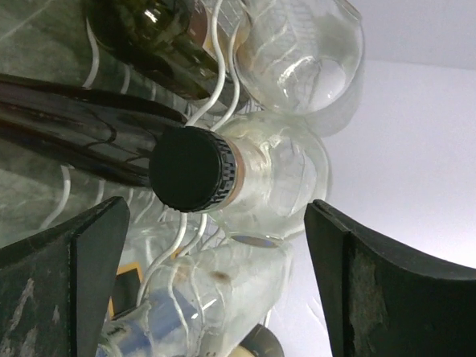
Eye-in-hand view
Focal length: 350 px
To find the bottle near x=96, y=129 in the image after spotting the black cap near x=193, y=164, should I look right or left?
Left.
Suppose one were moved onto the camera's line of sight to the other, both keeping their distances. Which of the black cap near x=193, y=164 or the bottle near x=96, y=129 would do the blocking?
The black cap.
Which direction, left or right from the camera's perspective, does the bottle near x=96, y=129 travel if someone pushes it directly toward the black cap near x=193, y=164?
Right.
